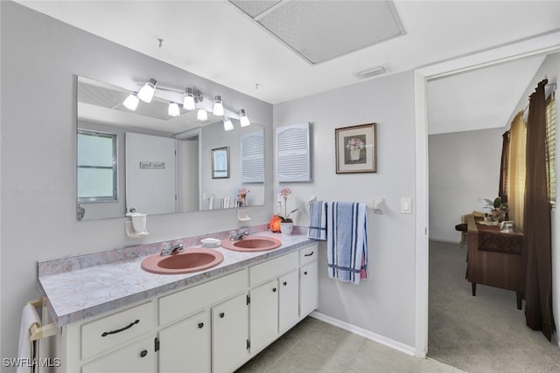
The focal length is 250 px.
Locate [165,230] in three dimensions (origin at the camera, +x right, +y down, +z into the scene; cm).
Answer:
(-84, 32, 185)

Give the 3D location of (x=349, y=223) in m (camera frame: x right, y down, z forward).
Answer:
(0.60, 0.32, 2.16)

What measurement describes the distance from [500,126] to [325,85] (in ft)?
15.4

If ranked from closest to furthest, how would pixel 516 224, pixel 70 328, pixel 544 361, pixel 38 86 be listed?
pixel 70 328
pixel 38 86
pixel 544 361
pixel 516 224

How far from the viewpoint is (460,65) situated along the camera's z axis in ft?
5.81

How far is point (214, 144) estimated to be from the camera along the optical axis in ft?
7.16

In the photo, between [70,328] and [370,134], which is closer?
[70,328]

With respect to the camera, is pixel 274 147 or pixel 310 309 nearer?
pixel 310 309

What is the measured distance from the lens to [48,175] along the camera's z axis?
1.36 m

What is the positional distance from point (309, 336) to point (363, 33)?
2.33 m

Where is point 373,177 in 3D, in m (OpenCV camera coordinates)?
(0.80, -0.07, 2.15)

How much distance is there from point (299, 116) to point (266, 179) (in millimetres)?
741

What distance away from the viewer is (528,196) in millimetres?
2215

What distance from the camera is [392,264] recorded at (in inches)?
81.0

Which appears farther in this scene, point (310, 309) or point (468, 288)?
point (468, 288)

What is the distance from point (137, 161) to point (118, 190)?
235 millimetres

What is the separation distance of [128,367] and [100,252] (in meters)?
0.70

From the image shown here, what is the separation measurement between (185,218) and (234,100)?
1184 mm

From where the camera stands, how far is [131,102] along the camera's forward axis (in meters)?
1.65

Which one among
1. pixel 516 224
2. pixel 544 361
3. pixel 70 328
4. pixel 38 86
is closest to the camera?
pixel 70 328

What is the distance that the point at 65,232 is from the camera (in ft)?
4.63

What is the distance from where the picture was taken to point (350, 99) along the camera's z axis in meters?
2.27

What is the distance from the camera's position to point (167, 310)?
1272 millimetres
